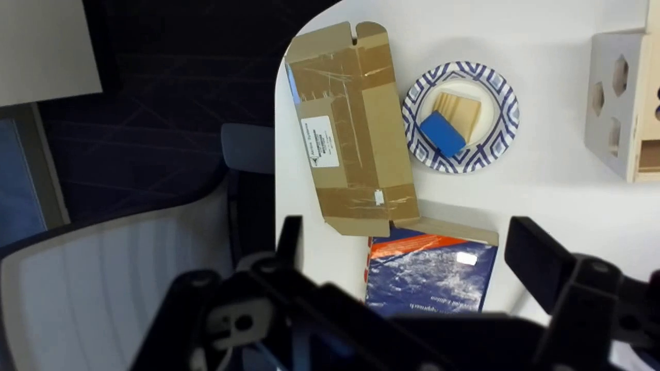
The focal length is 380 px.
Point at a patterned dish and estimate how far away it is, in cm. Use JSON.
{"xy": [507, 111], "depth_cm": 49.0}
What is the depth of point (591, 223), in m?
0.54
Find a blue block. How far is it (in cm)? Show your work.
Position in the image: (443, 134)
Edges: (426, 119), (458, 153)
Size in pixels = √((458 − 426)² + (153 − 119)²) = 47 px
True size ≈ 6.5 cm
Distance = focal length × true size / size in pixels = 380 × 6.5 / 47 = 52.6 cm
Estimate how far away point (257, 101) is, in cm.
139.4
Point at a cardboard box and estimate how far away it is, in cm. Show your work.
Position in the image: (356, 134)
Edges: (331, 25), (369, 236)
Size in pixels = √((369 − 331)² + (236 − 25)²) = 214 px
True size ≈ 30.2 cm
Distance = focal length × true size / size in pixels = 380 × 30.2 / 214 = 53.6 cm
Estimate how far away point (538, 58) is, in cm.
48.5
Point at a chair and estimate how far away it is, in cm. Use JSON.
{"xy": [118, 268], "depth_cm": 64.7}
